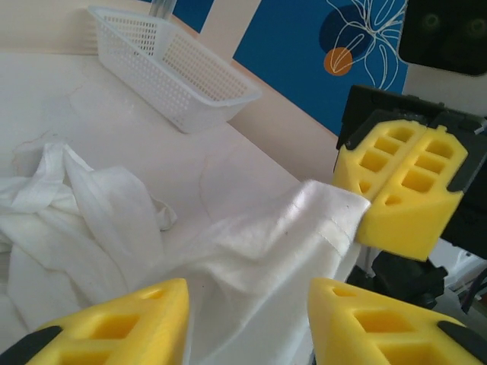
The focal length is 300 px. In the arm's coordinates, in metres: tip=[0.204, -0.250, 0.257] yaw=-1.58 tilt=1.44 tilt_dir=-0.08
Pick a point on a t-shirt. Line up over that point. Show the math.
T-shirt: at (229, 259)
Where the gripper would land: (231, 313)
Offset right in the image ≈ -0.006 m
Offset up in the image ≈ 0.015 m
Image right, in the arm's axes = (cos(yaw), sin(yaw)) = (cos(-1.58), sin(-1.58)) = (-0.009, -1.000)
Image up, in the arm's axes = (-sin(yaw), cos(yaw)) = (1.000, -0.009)
Move = offset right * image right + offset up * image up = -0.006 * (-0.009, -1.000) + 0.015 * (1.000, -0.009) = (0.015, 0.006) m
Goal = tip + move = (0.204, -0.250) + (0.015, 0.006) = (0.219, -0.244) m
Distance to move = sqrt(0.015^2 + 0.006^2) = 0.016 m
Lined up already (within 0.02 m)? 0.016 < 0.02, so yes
